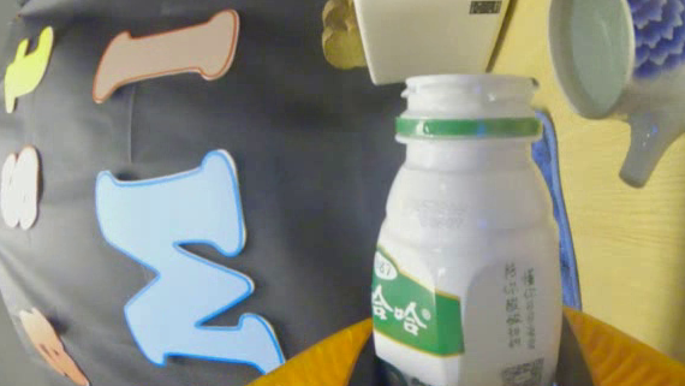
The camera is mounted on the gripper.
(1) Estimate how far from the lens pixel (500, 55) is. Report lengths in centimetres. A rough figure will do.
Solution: 45 centimetres.
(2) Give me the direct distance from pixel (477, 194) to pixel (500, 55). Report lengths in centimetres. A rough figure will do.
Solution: 45 centimetres.
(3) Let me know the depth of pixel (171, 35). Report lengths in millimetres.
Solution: 591 millimetres.
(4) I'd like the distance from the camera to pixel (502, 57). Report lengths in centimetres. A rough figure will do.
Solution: 44 centimetres.
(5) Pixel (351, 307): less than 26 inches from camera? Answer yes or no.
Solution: Yes.
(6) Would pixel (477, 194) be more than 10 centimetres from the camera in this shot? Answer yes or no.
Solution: No.
